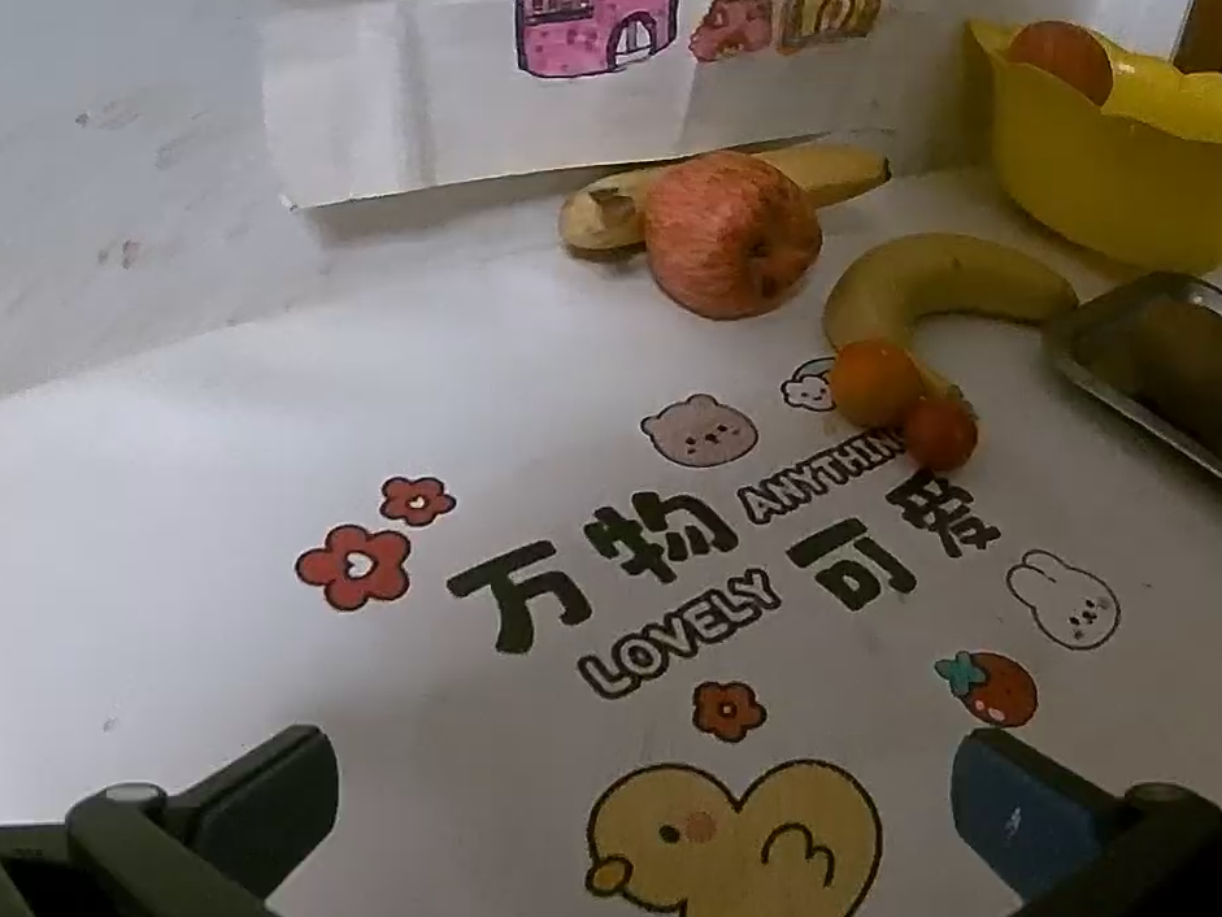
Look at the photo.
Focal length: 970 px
To put the small red tomato @ [943, 430] at the image centre by sliding the object itself, should it move left or right?

left

With y measured upward from the image's bottom edge, which of the banana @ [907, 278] or the small red tomato @ [943, 430] comes first when sorting by y descending?

the banana

To reach the orange @ [878, 383] from the image centre, should the gripper move towards or away from the image's right edge?

towards

